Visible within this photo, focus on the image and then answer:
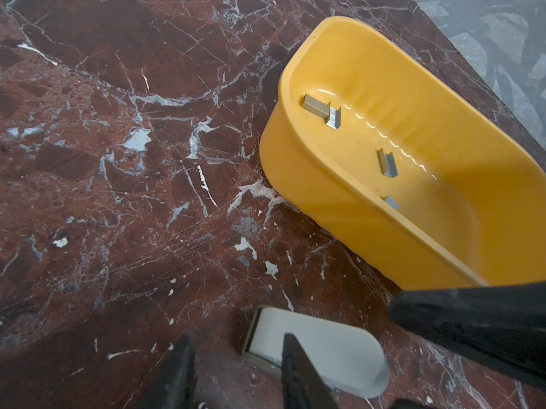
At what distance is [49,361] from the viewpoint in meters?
0.12

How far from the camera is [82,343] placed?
12.6cm

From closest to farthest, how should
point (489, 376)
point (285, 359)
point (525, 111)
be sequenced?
1. point (285, 359)
2. point (489, 376)
3. point (525, 111)

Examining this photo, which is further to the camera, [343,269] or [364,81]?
[364,81]

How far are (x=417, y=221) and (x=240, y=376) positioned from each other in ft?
0.66

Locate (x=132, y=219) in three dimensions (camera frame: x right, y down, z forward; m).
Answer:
(-0.087, 0.009, 0.158)

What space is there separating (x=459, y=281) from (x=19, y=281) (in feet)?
0.79

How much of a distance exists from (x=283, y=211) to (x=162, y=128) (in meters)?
0.11

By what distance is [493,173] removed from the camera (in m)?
0.28

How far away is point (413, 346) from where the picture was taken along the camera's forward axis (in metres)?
0.22

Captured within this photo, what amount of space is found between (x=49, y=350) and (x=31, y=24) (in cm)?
20.9

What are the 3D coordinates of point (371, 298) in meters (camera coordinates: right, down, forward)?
(0.071, 0.065, 0.216)

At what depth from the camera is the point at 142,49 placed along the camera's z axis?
209mm

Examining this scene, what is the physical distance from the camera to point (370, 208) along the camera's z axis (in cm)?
16.5

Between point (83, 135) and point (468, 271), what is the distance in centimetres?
24.5

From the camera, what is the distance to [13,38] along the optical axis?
0.16 meters

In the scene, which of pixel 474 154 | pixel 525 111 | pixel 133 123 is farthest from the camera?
pixel 525 111

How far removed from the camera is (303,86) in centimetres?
26.3

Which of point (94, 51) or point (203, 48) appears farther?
point (203, 48)

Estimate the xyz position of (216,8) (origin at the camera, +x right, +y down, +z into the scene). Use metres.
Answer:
(-0.060, -0.191, 0.270)

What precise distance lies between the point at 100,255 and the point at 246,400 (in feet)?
0.36

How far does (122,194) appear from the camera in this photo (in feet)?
0.53
